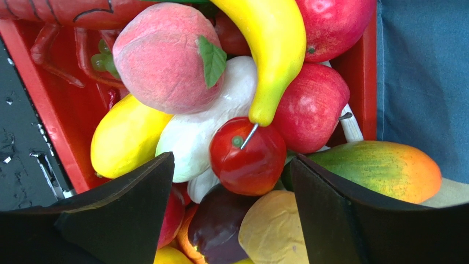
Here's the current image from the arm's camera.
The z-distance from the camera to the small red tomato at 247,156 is 146 mm.
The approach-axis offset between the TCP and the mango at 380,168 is 9 mm.
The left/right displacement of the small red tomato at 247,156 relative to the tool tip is 11 mm right.
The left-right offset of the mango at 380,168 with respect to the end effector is 113 mm right.
